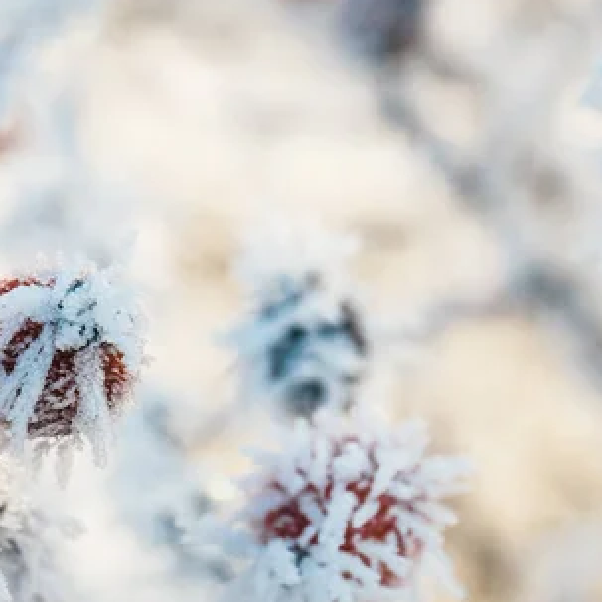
the frosted berry at (354, 499) depth estimate	13.1 cm
the surface at (404, 519) range from camera	13.2 cm
estimated depth of the surface at (28, 543)	13.4 cm
range the frosted berry at (354, 499) to the surface at (422, 565)	0.9 cm
depth at the surface at (265, 461)	13.6 cm
